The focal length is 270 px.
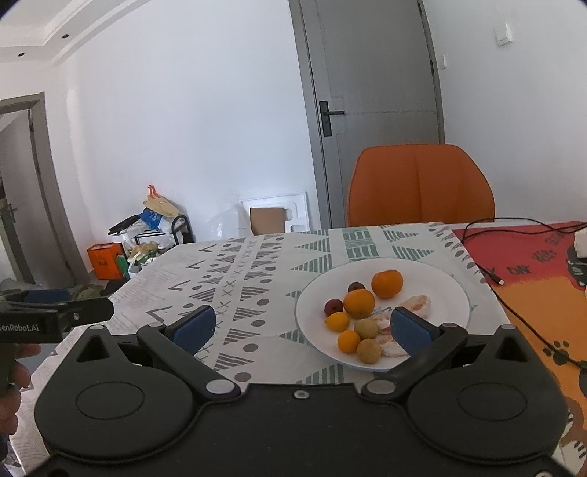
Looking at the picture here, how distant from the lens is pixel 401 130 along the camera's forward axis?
1.582 m

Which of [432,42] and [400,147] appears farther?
[432,42]

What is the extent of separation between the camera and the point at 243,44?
57.46 inches

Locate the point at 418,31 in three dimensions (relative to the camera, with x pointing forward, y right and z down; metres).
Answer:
(1.279, 0.771, -1.393)

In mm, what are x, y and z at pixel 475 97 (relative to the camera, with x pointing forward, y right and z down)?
(1021, 868, -725)

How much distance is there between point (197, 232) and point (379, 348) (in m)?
2.022

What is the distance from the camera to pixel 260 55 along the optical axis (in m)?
1.487

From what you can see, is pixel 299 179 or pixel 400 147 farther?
pixel 299 179

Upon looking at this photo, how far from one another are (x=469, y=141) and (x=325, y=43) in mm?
1065

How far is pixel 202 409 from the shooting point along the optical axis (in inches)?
1.87

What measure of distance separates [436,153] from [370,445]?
928mm

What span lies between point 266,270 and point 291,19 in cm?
174.2

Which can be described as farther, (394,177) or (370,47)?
(370,47)

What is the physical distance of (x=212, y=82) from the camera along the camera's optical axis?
5.216ft

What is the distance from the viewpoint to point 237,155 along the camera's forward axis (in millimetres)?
1789

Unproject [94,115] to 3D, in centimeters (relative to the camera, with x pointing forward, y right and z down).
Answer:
(172.0, -184.2, -113.4)

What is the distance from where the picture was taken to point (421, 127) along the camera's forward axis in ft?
5.091

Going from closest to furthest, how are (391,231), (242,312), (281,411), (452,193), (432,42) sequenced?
(281,411), (242,312), (391,231), (452,193), (432,42)

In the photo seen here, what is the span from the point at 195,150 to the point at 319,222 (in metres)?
1.040

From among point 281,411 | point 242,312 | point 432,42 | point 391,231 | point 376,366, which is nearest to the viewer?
point 281,411

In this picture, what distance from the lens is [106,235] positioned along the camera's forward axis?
218.7 centimetres

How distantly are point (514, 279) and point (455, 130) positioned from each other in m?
1.381

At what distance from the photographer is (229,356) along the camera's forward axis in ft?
1.012
